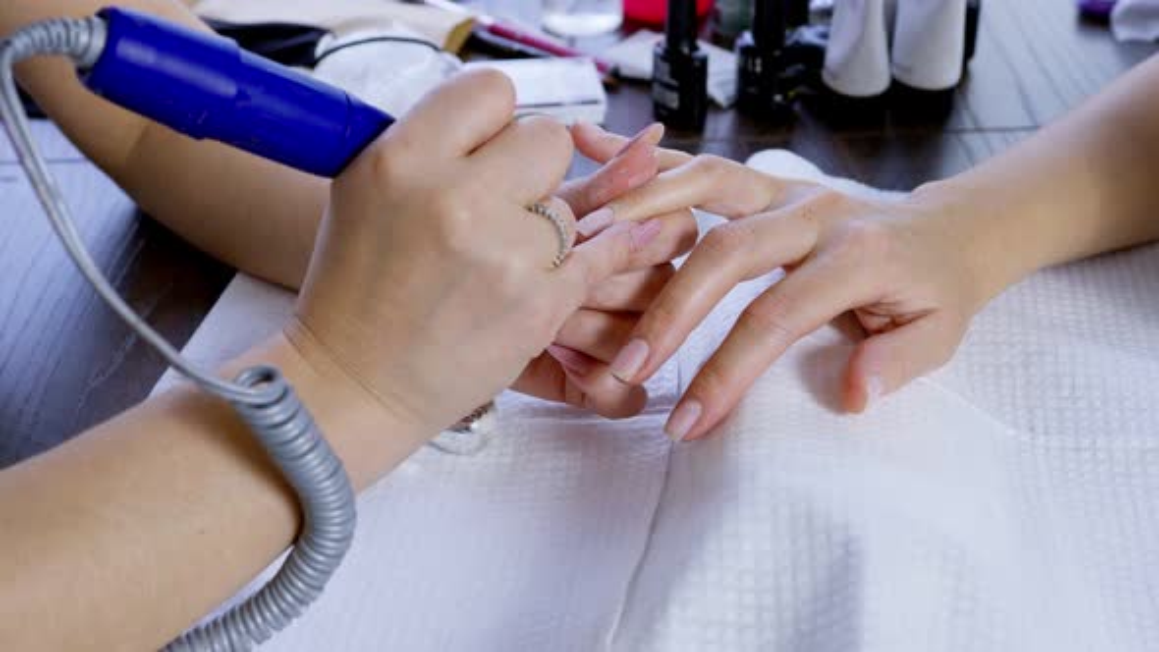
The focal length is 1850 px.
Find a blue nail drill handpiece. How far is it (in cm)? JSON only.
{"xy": [230, 95], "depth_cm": 66.4}
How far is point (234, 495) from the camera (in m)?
0.716
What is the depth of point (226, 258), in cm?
97.0
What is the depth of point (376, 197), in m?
0.722
